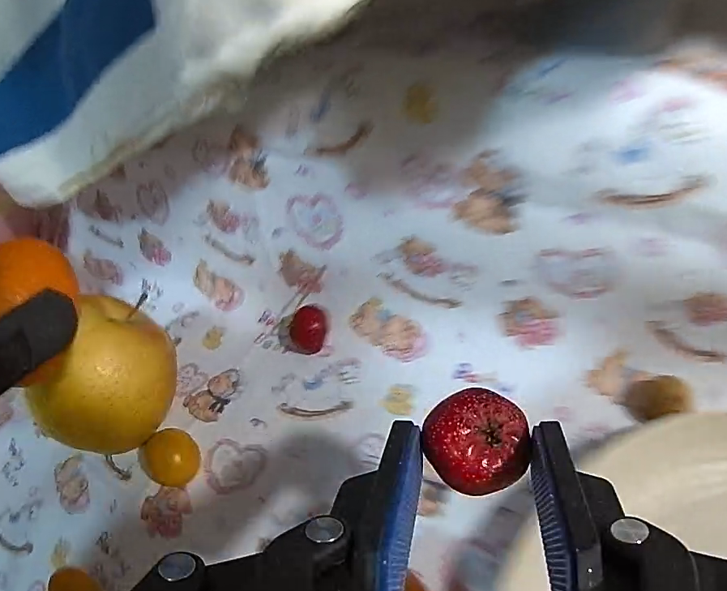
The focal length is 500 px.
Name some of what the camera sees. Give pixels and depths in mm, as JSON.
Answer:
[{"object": "yellow apple", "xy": [108, 373], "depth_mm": 209}, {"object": "patterned cloth", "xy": [639, 263], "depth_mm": 174}, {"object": "small brown fruit", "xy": [656, 395], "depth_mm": 190}, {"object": "small red fruit", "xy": [476, 439], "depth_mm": 111}, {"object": "red cherry tomato", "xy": [308, 328], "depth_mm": 266}, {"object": "small yellow tomato", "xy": [170, 456], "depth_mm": 220}]

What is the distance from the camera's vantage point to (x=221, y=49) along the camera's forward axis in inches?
4.09

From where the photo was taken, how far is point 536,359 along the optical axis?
0.762 ft

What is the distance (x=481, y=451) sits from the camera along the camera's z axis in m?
0.109

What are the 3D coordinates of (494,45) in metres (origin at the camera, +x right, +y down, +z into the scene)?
(0.048, -0.101, 0.177)

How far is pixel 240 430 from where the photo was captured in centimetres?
24.9

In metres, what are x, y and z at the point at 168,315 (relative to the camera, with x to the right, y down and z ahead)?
(-0.141, 0.013, 0.336)

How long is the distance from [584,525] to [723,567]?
0.026 meters

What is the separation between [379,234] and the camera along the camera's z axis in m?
0.234

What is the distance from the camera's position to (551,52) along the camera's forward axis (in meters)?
0.163

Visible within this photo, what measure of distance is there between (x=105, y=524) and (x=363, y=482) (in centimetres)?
20.4

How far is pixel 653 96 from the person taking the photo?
138mm

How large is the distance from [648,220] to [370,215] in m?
0.124

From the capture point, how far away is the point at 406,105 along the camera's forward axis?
0.615ft

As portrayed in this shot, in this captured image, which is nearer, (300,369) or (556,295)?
(556,295)

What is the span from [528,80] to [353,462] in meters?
0.177

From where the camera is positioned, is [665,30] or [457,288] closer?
[665,30]
